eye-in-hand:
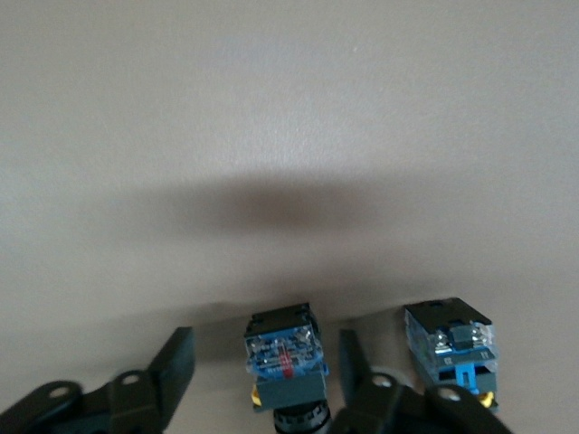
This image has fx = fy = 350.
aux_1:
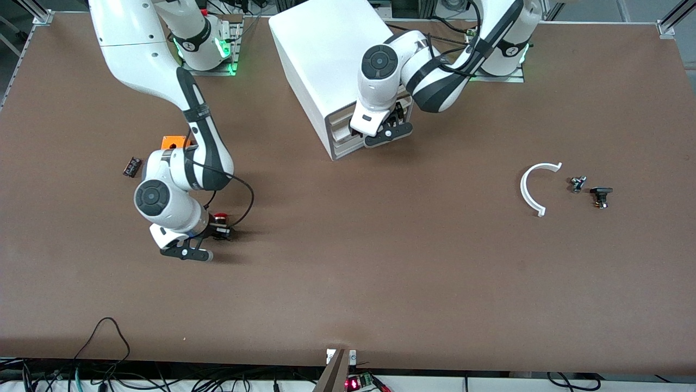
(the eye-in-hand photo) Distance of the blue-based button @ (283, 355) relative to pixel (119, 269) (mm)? 100 mm
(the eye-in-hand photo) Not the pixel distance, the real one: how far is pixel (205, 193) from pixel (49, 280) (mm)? 101 mm
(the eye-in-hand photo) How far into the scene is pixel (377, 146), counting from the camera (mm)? 179 mm
